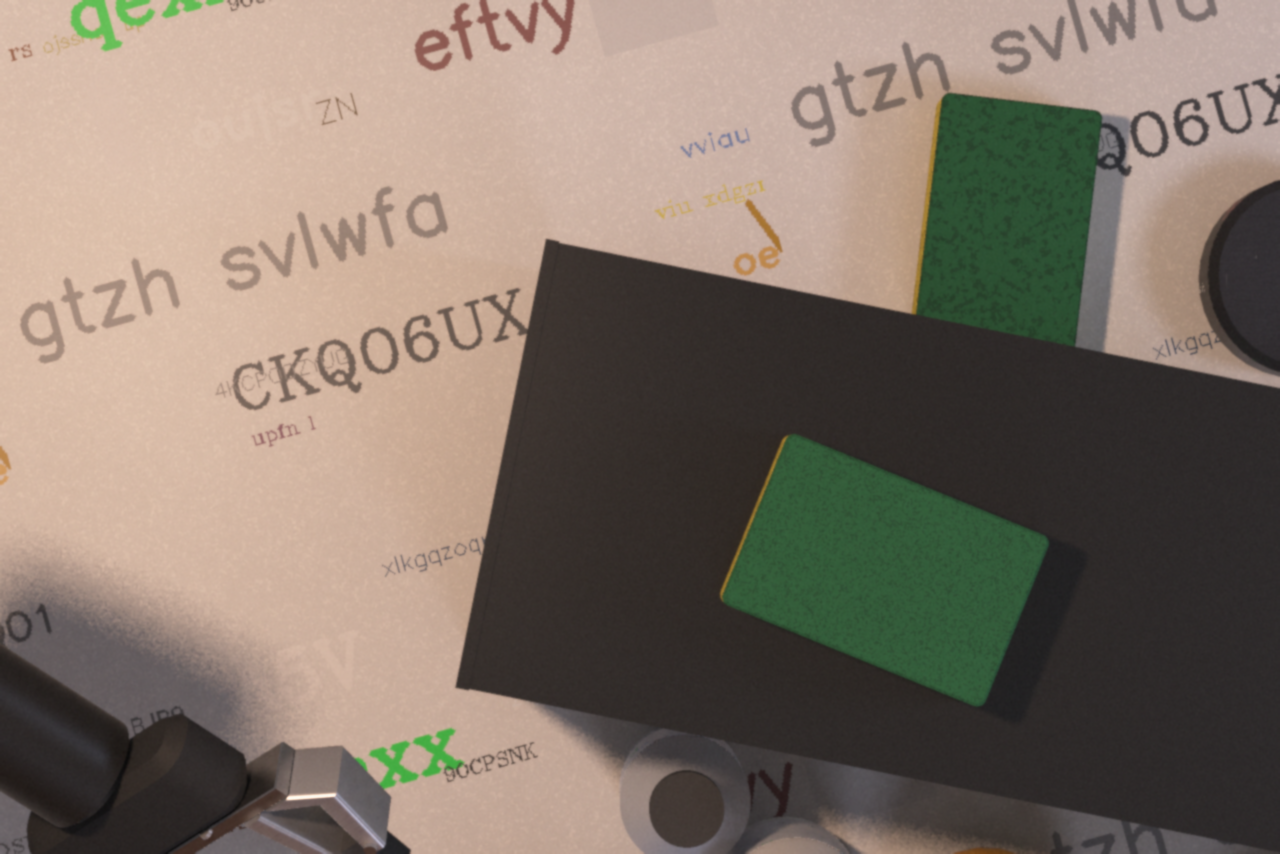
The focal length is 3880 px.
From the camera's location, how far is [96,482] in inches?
65.52

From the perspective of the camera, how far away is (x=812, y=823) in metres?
1.653

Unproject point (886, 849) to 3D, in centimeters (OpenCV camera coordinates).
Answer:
(10.6, 18.1, 166.4)

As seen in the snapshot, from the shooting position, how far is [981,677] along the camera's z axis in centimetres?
140.8

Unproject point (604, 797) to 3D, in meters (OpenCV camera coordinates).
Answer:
(-0.015, 0.159, 1.663)

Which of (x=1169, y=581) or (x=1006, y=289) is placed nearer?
(x=1169, y=581)

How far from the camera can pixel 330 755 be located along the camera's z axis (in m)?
1.289

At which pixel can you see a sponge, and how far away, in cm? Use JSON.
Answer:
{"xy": [1007, 215], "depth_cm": 163.5}

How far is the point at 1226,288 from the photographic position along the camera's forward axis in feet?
5.358

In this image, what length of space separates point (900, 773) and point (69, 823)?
32.6cm

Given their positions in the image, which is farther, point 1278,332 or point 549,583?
point 1278,332

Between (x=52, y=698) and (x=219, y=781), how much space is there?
0.202 ft

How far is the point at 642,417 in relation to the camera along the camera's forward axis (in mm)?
1441

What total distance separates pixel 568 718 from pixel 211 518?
0.576ft

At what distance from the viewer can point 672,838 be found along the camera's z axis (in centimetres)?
153.7

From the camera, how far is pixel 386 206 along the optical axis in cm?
166.7

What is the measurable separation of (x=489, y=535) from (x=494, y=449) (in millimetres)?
228

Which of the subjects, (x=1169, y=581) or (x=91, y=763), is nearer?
(x=91, y=763)
